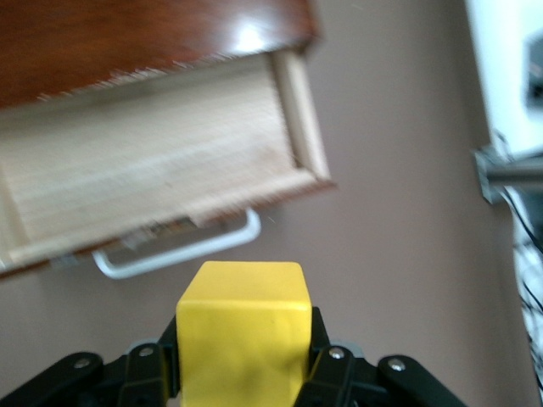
Between the open drawer @ (153, 169) and the yellow block @ (242, 331), the lens is nearest to the yellow block.
As the crow flies, the yellow block @ (242, 331) to the surface at (174, 334) is 2.8 centimetres.
The handle @ (178, 254) sits 48.6 centimetres from the camera.
The camera is separated from the surface at (441, 296) by 58.1 centimetres.
